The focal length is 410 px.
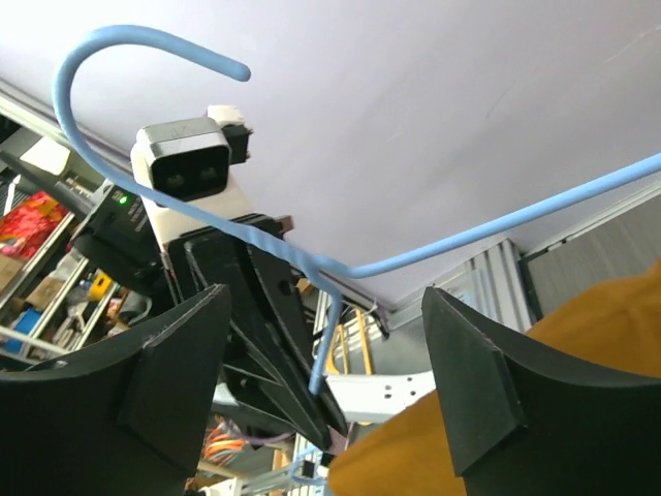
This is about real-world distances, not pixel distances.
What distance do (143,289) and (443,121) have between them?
0.426 meters

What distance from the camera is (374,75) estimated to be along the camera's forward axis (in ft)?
1.653

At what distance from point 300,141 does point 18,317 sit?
3.619 m

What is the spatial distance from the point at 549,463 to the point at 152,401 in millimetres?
77

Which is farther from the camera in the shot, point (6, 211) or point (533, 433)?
point (6, 211)

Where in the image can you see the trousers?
[408,453]

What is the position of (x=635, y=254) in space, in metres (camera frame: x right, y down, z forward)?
(0.382, 0.009, 0.504)

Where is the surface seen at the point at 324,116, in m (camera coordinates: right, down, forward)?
(-0.010, -0.179, 0.551)

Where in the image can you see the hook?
[81,50]

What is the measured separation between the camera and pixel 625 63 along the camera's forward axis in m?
0.462

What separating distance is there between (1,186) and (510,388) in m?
4.443

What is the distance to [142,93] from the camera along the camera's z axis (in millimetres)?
559

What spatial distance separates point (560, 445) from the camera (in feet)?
0.205

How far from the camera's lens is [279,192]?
65.6 cm

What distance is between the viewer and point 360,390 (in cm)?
48.9

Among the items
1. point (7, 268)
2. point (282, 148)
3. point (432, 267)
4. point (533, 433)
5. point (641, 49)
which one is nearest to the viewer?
point (533, 433)

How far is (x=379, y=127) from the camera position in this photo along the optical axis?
1.822ft

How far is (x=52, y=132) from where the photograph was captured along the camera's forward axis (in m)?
0.594
